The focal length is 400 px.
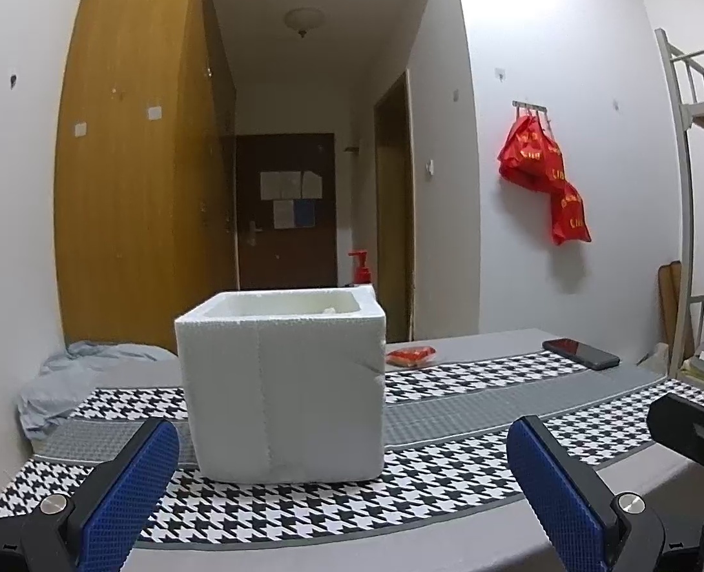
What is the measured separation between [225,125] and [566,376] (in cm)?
322.3

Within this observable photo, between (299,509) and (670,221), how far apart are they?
2.667 meters

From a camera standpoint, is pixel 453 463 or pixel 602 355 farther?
pixel 602 355

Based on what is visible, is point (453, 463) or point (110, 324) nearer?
point (453, 463)

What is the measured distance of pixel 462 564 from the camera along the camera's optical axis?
225mm

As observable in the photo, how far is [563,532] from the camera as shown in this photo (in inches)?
2.78

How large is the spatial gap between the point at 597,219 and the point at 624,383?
1577 millimetres

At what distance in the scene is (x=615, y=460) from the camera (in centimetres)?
32.1

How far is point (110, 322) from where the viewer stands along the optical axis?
4.842ft

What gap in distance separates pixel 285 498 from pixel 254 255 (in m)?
3.866

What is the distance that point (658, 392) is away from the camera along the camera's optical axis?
463 mm

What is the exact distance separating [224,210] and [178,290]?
1.761m

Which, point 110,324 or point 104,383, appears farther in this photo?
point 110,324

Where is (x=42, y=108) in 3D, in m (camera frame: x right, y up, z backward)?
(-1.274, 0.760, -1.159)

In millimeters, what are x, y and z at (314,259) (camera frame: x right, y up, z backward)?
(-388, 281, -4158)

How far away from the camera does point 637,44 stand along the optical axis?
1.717 metres

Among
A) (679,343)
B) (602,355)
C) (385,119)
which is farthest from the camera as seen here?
(385,119)

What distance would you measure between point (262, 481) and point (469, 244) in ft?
5.186

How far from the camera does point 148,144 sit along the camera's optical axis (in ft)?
4.656

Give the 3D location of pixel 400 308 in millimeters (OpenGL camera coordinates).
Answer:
(381, -176, -3139)

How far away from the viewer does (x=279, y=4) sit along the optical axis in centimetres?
217.7

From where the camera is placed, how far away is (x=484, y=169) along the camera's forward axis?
160.1 cm

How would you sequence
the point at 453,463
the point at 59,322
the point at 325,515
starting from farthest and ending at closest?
the point at 59,322 > the point at 453,463 > the point at 325,515
